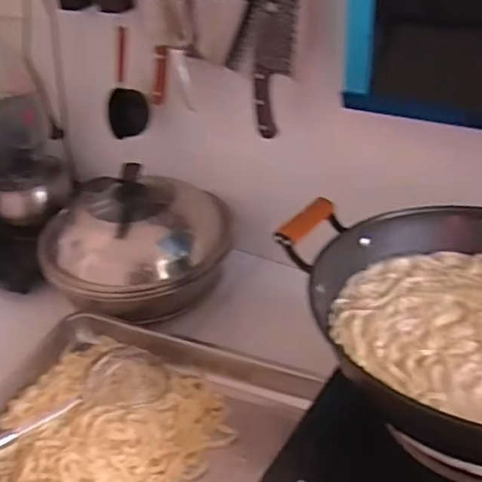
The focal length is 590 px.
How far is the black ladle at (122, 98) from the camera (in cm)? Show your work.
Endpoints: (123, 26), (123, 139)
True size ≈ 20.9 cm
Apparent size = 139 - 26 = 113 px
Distance = focal length · true size / apparent size = 590 · 20.9 / 113 = 109.1 cm
